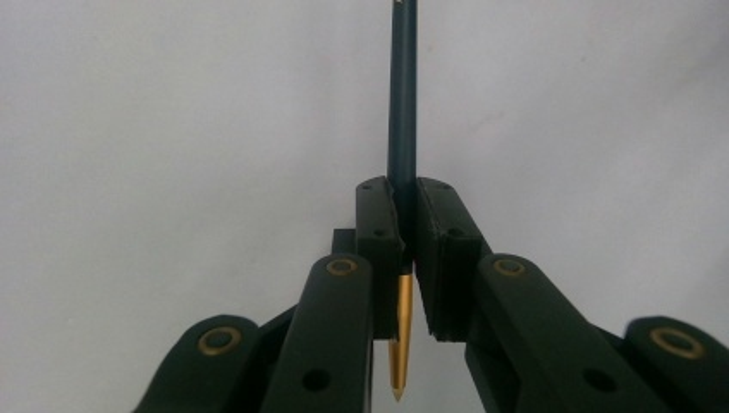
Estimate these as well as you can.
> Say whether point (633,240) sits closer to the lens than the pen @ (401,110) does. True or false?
False
